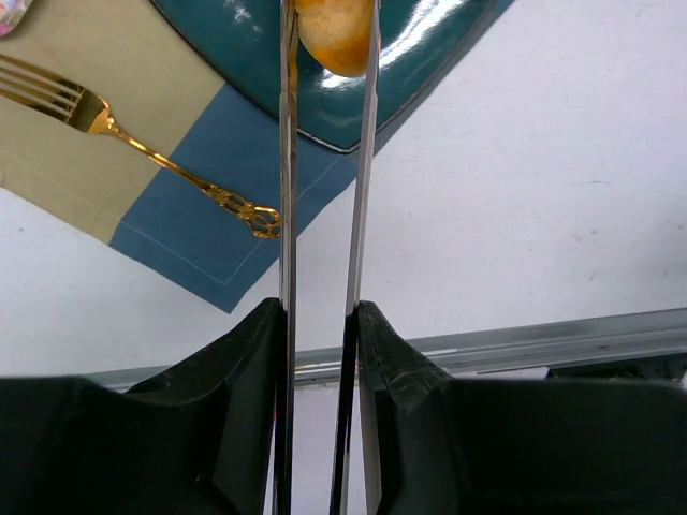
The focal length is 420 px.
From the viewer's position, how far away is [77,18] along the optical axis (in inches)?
9.42

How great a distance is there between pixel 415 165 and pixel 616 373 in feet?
1.25

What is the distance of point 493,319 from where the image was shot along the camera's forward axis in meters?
0.43

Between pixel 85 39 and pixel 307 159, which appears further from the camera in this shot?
pixel 307 159

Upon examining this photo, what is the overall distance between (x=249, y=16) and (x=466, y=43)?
14.7cm

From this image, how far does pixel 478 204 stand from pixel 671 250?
239 mm

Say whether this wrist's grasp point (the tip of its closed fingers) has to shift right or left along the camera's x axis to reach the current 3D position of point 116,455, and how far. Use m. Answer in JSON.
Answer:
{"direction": "left", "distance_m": 0.017}

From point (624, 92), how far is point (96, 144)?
0.40 metres

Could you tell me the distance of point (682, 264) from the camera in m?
0.44

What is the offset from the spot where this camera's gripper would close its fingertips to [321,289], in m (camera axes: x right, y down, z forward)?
(-0.007, 0.007, 0.218)

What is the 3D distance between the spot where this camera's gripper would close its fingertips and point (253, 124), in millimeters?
182

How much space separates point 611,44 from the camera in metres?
0.31

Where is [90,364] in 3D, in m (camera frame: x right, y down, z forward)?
(-0.210, 0.088, 0.359)

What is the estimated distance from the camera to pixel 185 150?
28.7cm

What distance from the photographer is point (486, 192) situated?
0.35 metres

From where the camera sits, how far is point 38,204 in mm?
284

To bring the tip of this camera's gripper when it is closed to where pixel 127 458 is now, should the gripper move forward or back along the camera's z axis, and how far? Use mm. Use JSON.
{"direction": "back", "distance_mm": 105}

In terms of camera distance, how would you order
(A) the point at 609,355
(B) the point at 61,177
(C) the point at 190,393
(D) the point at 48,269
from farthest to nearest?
(A) the point at 609,355, (D) the point at 48,269, (B) the point at 61,177, (C) the point at 190,393

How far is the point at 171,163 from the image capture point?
289 mm

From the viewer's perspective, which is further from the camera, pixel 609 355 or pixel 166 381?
pixel 609 355

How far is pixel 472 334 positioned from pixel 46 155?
1.287 ft

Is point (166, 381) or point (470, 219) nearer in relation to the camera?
point (166, 381)

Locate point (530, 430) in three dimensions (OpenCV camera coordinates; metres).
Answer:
(0.015, 0.013, 0.031)

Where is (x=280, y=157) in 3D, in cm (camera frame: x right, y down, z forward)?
(-3.8, -7.4, 29.7)

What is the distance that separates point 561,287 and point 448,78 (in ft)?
0.81

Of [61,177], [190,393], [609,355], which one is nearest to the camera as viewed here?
[190,393]

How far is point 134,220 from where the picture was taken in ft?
0.99
